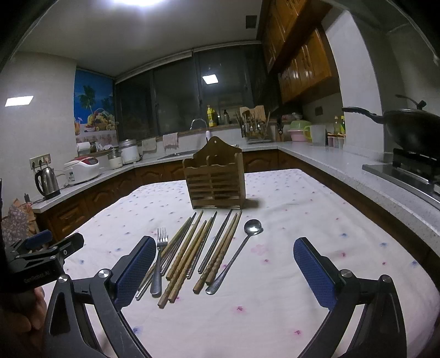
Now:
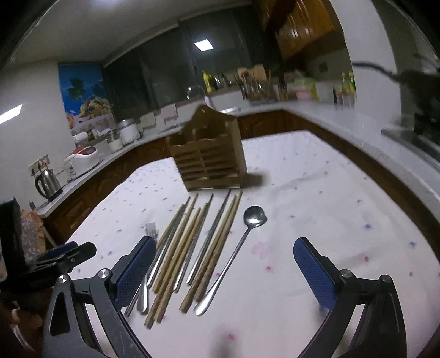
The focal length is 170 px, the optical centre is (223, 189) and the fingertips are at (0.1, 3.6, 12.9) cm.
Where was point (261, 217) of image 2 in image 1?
[259, 226]
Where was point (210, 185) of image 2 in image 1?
[214, 204]
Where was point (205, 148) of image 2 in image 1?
[215, 172]
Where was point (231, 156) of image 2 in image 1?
[235, 181]
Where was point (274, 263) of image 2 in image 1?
[270, 258]
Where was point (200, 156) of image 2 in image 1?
[209, 179]
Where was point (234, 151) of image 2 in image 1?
[238, 178]
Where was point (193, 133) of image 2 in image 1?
[207, 158]
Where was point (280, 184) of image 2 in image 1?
[273, 207]
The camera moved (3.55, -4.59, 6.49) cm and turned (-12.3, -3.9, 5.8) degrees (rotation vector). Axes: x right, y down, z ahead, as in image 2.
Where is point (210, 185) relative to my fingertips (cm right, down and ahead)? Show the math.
In image 1: (214, 204)
Lens distortion: small
With the camera's turn undone = (214, 204) rotated by (12.3, 3.9, -5.8) degrees = (225, 168)
Parallax in y = 168 - 185 = -17 px
Pixels from centre = 168 - 189 = -21 px
Depth = (focal length * move down - pixels from centre * move ahead) / parallax = (170 * (-4.59) - (-21) * 6.49) / (-17) = (-780.3 - (-136.29)) / (-17) = -644.01 / (-17) = 37.9 cm
Right of the camera = (x - centre x) * depth / focal length = (210 - 223) * 37.9 / 170 = -2.9 cm
Down from the camera = (y - centre y) * depth / focal length = (185 - 189) * 37.9 / 170 = -0.9 cm
From the fingertips = (right, down, depth) - fingertips = (-2.9, -0.9, 37.9) - (0.1, 3.6, 12.9) = (-3.0, -4.5, 25.0) cm
Between the fingers? no
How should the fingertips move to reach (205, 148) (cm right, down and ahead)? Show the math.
In image 1: (215, 172)
Lens distortion: small
With the camera's turn undone = (215, 172) rotated by (12.3, 3.9, -5.8) degrees = (223, 134)
Parallax in x = 223 - 205 = 18 px
Pixels from centre = 223 - 223 = 0 px
Depth = (focal length * move right - pixels from centre * move ahead) / parallax = (170 * 3.55 - 0 * 6.49) / 18 = (603.5 - 0) / 18 = 603.5 / 18 = 33.5 cm
Right of the camera ≈ -3.6 cm
Down from the camera ≈ -8.3 cm
From the fingertips = (right, down, depth) - fingertips = (-3.6, -8.3, 33.5) - (0.1, 3.6, 12.9) = (-3.7, -11.9, 20.6) cm
Between the fingers? no
